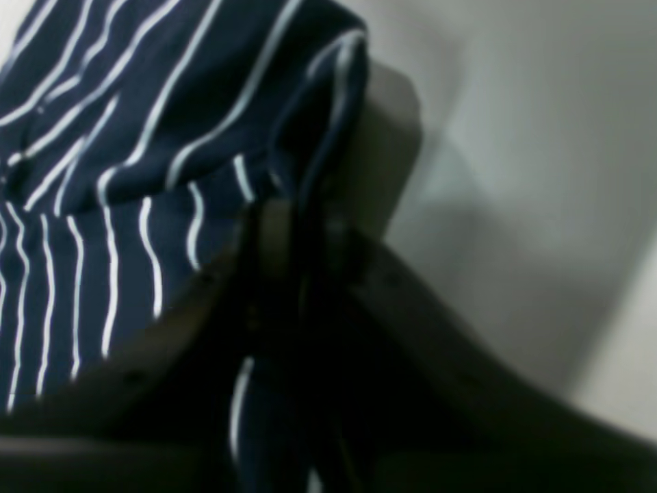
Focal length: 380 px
[request] the depth at point (655, 77)?
A. 5.0 centimetres B. 3.0 centimetres C. 8.5 centimetres
[reply] C.
[request] How far does point (646, 127) lie from the point of view of this shot?
A. 33.4 centimetres B. 66.5 centimetres C. 8.4 centimetres D. 16.8 centimetres
[reply] C.
[request] dist point (567, 59) to point (646, 127)?
A. 6.3 centimetres B. 3.8 centimetres C. 10.4 centimetres D. 2.3 centimetres
[reply] D.
[request] What's the z-distance of point (419, 59) from the camera?
A. 16.2 centimetres B. 10.6 centimetres
[reply] B.
[request] Using depth, how far is point (557, 31) from point (548, 47)?
[reply] 0.4 centimetres
[request] is the camera less than 5 centimetres away from point (548, 47)
A. No B. Yes
[reply] A.
[request] Compute the depth of point (567, 59) in camera coordinates.
A. 5.8 centimetres B. 9.1 centimetres
[reply] B.
